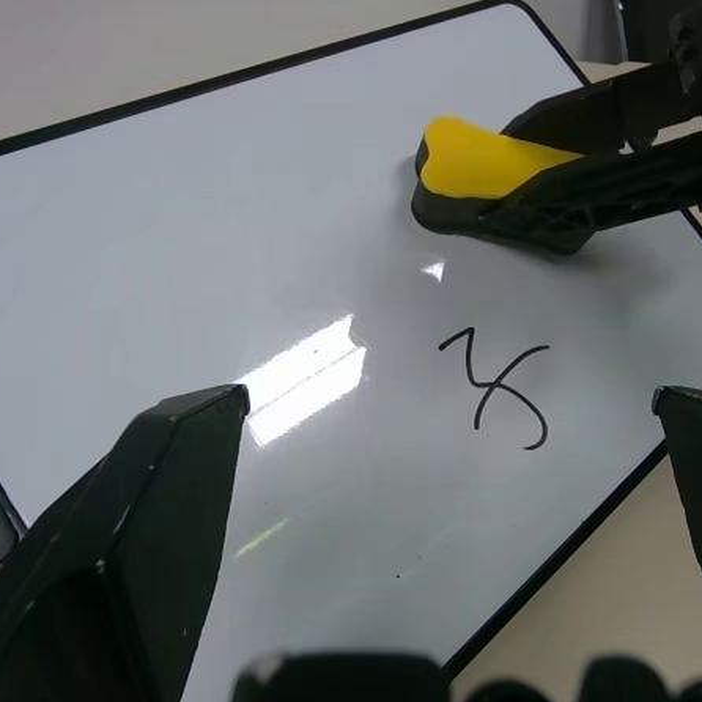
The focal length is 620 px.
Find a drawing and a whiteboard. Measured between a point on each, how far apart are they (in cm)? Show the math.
Drawing: pixel (468, 334), depth ≈ 21.1 cm
Whiteboard: pixel (219, 236), depth ≈ 19.2 cm
Gap in the image plane ≈ 8.5 cm
Depth gap = 21.1 - 19.2 = 1.9 cm
Straight-line distance = √(gap in the image plane² + depth gap²) = √(8.5² + 1.9²) = 8.7 cm
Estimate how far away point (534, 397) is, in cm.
21.0
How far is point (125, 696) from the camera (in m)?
0.07
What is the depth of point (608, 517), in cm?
20.6
